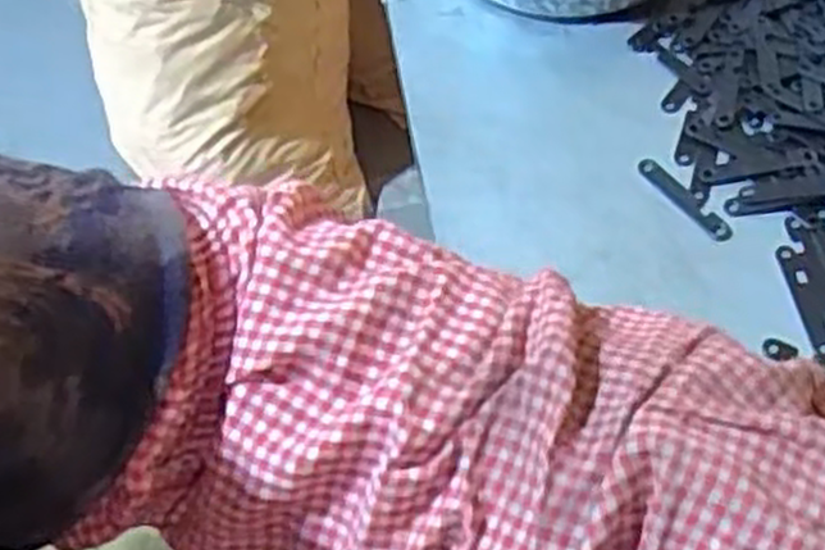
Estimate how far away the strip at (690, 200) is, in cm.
43.8
